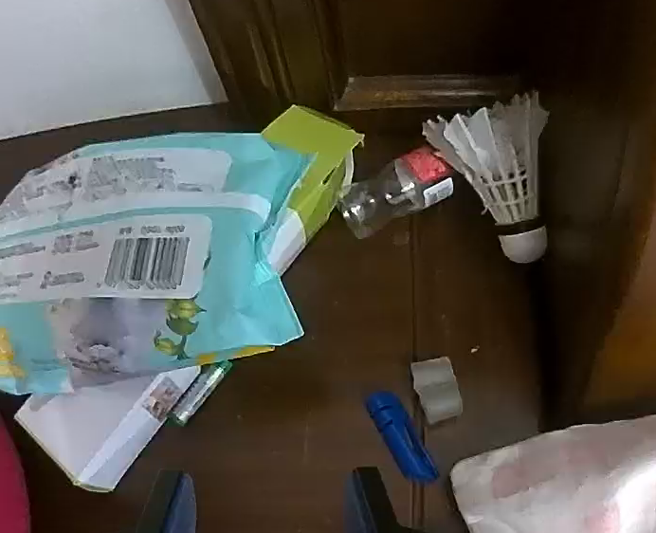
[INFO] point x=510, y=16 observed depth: 286 millimeters
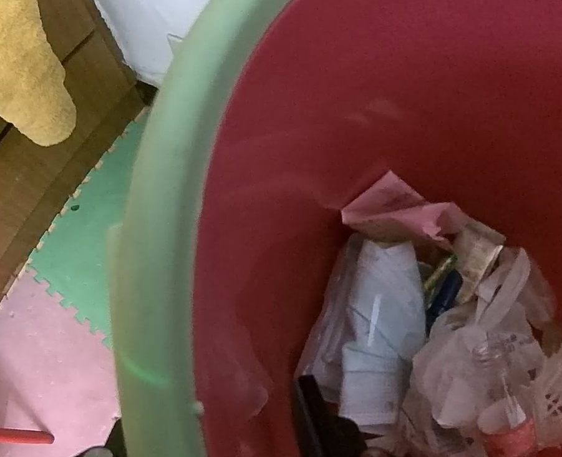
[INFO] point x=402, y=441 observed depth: 221 millimeters
